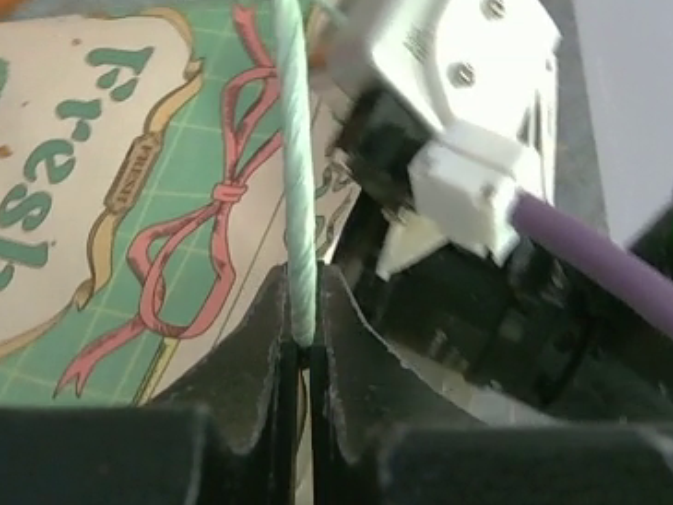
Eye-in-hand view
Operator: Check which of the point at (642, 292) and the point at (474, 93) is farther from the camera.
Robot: point at (474, 93)
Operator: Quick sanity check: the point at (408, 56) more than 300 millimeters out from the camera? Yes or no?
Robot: No
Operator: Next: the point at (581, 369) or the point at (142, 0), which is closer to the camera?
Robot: point at (581, 369)
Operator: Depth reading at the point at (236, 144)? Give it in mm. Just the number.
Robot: 192
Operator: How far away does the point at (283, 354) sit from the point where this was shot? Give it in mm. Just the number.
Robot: 96
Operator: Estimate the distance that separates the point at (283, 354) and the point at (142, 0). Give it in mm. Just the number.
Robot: 423
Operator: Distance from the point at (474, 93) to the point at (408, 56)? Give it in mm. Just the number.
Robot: 17
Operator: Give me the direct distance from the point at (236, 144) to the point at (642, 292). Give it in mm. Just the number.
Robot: 111
